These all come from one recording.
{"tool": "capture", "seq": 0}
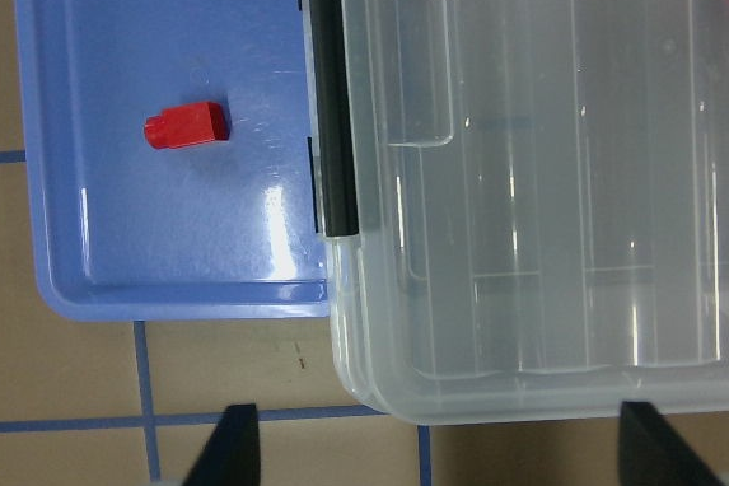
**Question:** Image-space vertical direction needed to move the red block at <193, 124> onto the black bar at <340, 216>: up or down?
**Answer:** Down

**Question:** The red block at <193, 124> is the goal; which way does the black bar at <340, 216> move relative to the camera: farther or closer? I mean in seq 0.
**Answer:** Farther

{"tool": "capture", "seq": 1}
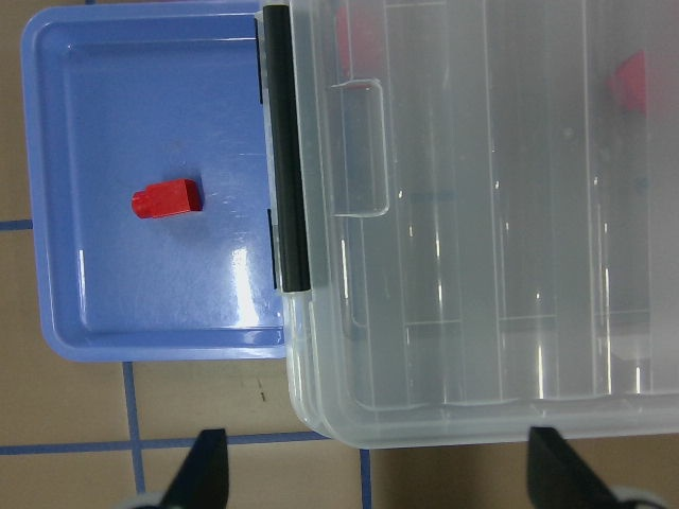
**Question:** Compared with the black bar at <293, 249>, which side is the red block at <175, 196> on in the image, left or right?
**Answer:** Left

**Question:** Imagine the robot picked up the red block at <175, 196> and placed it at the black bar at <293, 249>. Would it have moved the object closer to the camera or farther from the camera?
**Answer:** Closer

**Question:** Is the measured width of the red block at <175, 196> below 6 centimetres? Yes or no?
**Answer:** Yes

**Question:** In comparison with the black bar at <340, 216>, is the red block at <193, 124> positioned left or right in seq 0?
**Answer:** Left

